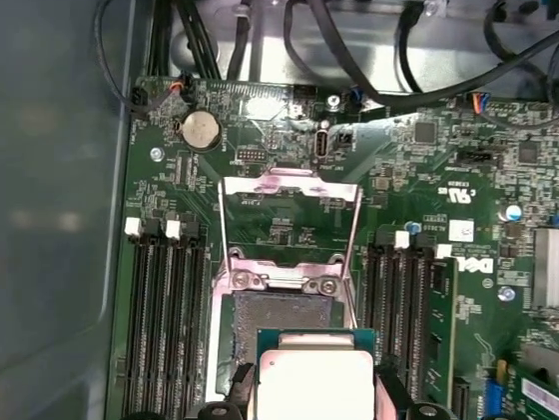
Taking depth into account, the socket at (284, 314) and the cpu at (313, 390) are seven centimetres apart.
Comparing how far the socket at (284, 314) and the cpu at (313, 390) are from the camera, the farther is the socket.
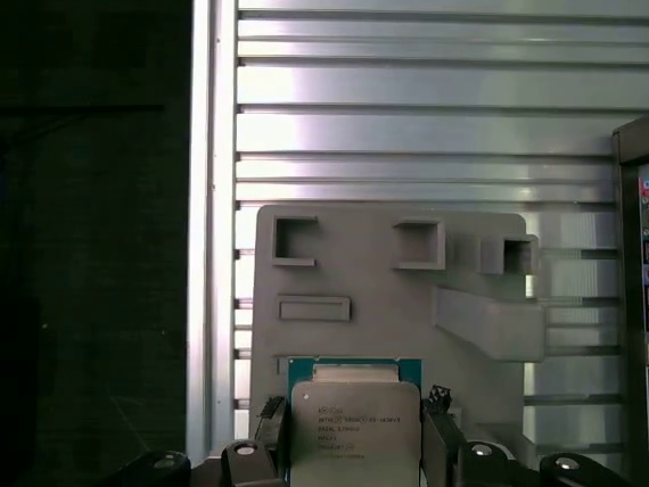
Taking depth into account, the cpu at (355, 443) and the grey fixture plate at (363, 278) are twenty-two centimetres apart.
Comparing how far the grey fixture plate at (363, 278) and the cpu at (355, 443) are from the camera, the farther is the grey fixture plate.
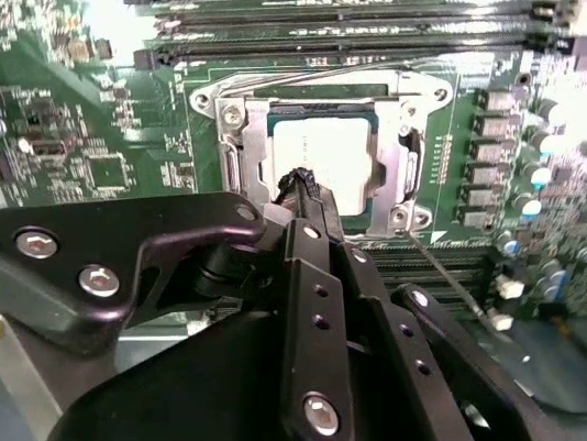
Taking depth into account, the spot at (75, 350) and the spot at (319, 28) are fourteen centimetres apart.
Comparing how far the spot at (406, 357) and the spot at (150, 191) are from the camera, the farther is the spot at (150, 191).
